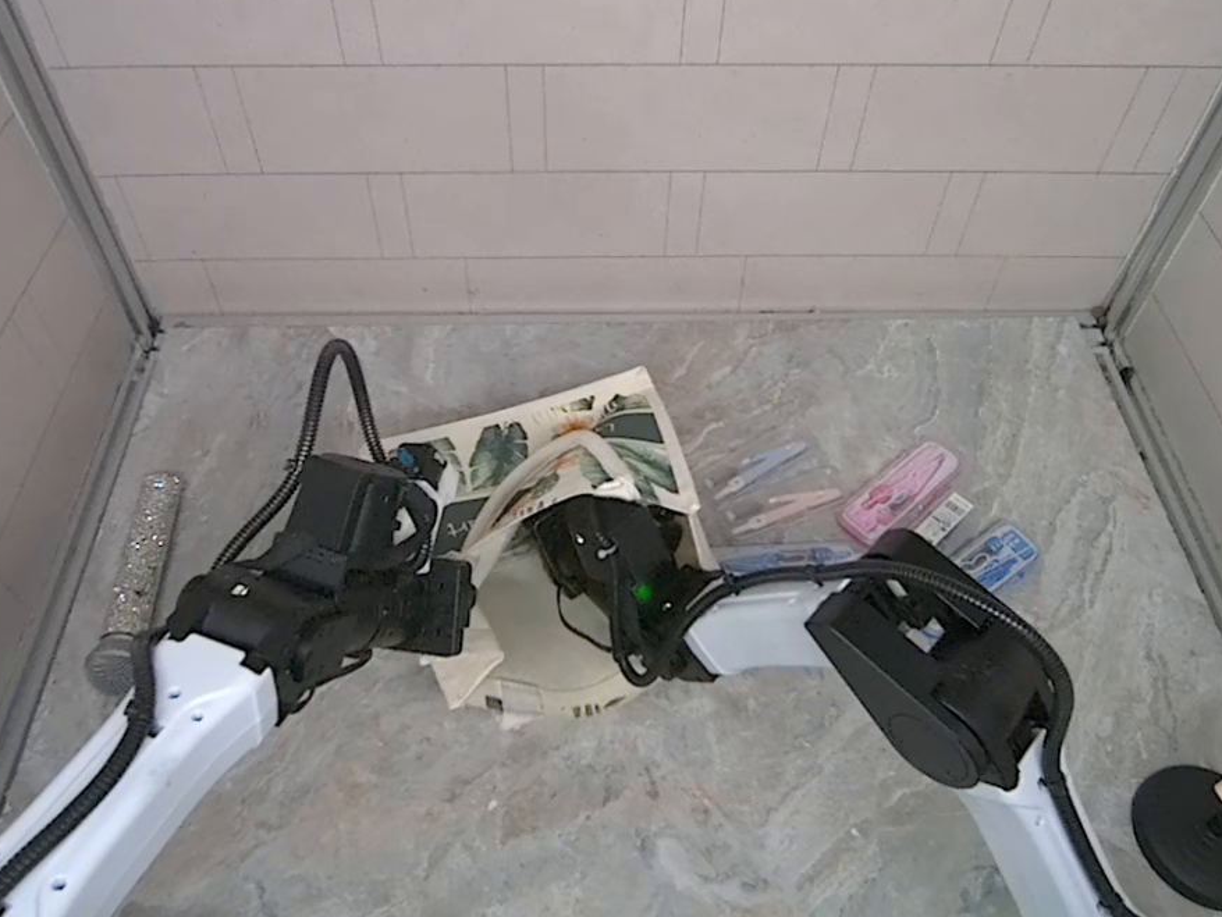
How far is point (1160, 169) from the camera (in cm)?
108.7
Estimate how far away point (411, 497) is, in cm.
65.2
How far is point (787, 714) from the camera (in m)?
0.906
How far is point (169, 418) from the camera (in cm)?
111.1
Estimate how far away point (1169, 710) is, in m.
0.904
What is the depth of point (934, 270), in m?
1.204
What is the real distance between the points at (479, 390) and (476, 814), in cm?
45.7
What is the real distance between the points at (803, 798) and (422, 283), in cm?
70.6
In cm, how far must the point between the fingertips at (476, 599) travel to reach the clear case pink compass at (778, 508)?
36.3
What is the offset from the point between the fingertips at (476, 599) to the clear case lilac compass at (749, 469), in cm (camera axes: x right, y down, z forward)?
25.5, -8.5, 25.7
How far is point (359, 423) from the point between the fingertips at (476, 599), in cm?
18.4
